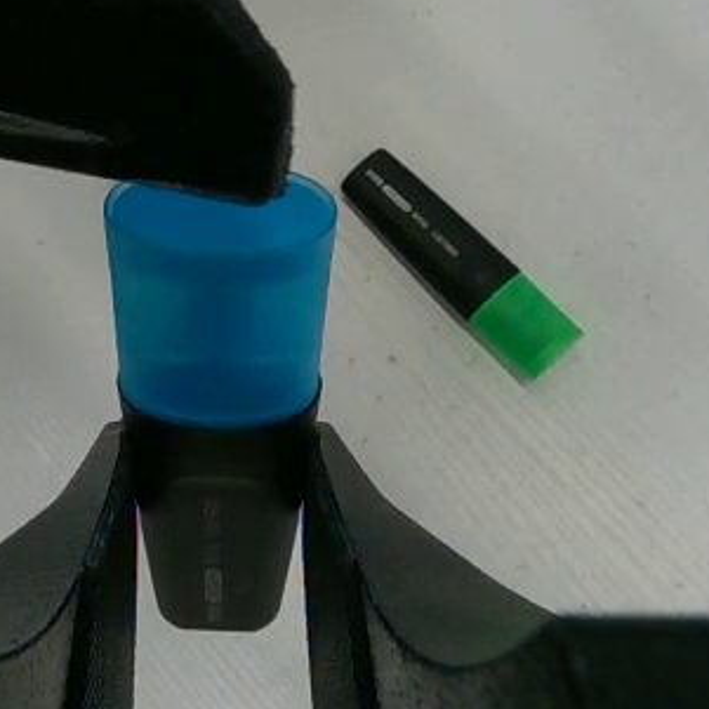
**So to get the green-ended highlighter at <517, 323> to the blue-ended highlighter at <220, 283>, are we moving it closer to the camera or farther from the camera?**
closer

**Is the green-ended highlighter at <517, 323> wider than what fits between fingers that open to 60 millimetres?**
no

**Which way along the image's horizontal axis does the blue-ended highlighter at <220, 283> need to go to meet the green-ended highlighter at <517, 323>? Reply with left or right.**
right

